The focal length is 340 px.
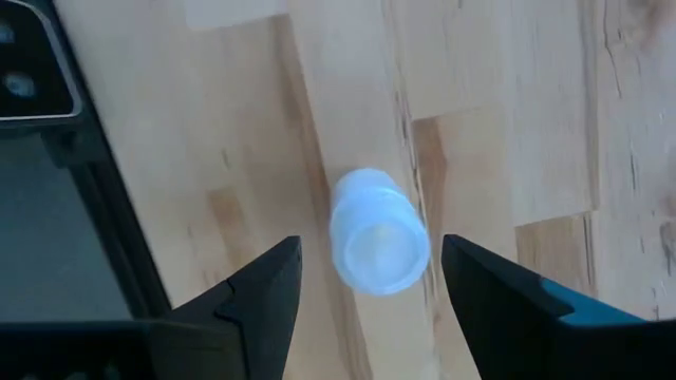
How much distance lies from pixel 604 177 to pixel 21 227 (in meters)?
0.28

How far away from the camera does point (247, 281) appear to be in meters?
0.07

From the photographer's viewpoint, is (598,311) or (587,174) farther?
(587,174)

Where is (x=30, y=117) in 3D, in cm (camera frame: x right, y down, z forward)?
(-11.1, -2.6, 12.0)

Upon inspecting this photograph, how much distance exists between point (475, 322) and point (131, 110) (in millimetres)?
157

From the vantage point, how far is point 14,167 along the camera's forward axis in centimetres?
15.3

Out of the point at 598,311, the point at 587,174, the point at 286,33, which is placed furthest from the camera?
the point at 587,174

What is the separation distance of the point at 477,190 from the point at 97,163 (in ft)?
0.58

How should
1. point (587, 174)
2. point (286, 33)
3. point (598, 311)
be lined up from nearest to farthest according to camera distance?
point (598, 311) < point (286, 33) < point (587, 174)

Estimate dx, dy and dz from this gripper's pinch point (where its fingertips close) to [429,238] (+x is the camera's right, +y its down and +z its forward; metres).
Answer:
(0.032, 0.005, 0.062)

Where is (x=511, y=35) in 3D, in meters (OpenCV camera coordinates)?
(0.072, -0.067, 0.146)

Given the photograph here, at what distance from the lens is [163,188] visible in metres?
0.16

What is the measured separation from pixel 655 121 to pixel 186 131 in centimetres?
21.7

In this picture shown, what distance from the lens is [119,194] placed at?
0.522ft

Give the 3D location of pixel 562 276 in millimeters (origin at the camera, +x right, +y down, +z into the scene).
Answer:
(115, 46, 180)

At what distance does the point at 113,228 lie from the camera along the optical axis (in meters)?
0.16

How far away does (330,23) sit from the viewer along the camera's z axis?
14.2 centimetres

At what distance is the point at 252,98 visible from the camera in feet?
0.49

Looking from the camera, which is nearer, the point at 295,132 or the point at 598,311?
the point at 598,311

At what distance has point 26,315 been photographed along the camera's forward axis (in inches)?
6.87

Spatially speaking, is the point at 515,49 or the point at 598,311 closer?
the point at 598,311

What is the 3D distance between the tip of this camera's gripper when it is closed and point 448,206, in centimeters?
7.1

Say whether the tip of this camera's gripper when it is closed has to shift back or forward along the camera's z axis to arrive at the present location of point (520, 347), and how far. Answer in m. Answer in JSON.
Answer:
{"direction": "back", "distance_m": 0.041}

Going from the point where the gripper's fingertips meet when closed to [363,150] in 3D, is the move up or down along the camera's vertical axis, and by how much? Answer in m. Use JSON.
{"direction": "up", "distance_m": 0.037}

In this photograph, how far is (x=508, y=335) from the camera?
0.07 m

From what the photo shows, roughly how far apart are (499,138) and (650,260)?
111mm
